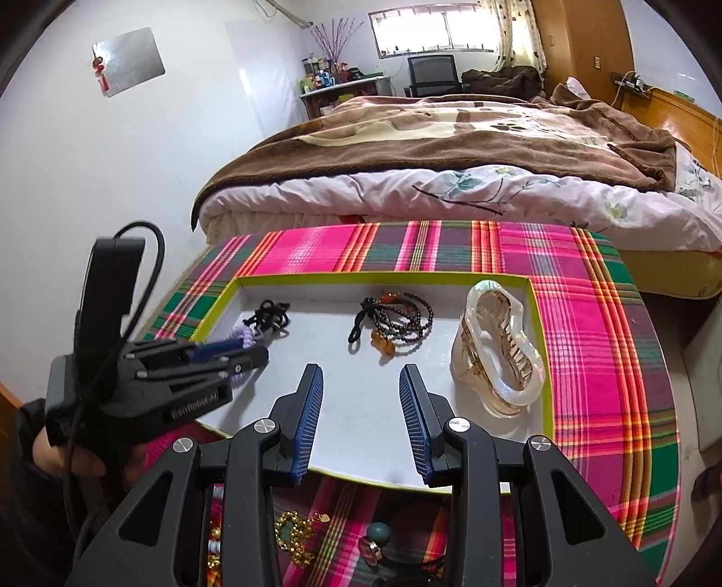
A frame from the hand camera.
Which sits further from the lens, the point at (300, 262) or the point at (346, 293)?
the point at (300, 262)
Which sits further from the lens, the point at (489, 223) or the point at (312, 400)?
the point at (489, 223)
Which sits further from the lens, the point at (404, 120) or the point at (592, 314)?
the point at (404, 120)
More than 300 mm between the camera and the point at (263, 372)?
no
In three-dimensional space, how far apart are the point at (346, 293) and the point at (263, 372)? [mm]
100 mm
